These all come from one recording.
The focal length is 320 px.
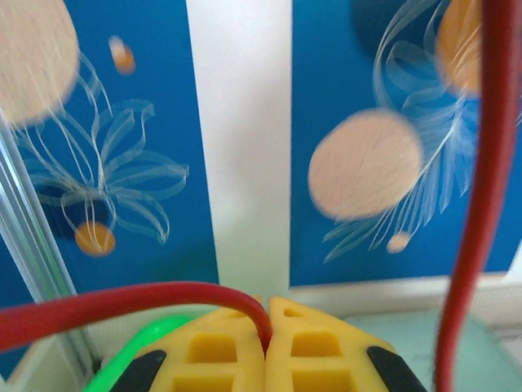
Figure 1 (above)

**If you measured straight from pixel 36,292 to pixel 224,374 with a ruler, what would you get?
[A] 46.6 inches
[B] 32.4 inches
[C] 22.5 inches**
[C] 22.5 inches

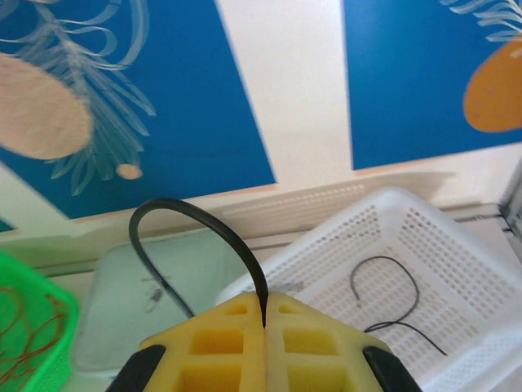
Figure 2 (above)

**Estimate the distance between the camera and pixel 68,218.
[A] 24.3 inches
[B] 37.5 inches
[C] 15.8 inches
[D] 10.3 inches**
[A] 24.3 inches

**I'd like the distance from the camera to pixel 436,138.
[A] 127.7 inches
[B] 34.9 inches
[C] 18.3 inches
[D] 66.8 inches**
[C] 18.3 inches

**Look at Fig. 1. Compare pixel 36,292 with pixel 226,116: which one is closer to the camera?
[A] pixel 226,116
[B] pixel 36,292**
[A] pixel 226,116

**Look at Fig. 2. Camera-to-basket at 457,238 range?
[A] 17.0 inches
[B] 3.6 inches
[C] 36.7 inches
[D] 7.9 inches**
[A] 17.0 inches

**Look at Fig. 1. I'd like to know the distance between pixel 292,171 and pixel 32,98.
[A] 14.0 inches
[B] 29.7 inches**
[A] 14.0 inches

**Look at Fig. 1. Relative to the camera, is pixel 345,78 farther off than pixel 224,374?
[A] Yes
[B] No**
[A] Yes

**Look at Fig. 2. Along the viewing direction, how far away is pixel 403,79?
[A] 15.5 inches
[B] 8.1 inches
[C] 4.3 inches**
[A] 15.5 inches

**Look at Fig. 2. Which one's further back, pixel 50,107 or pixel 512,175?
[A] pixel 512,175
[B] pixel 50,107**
[A] pixel 512,175

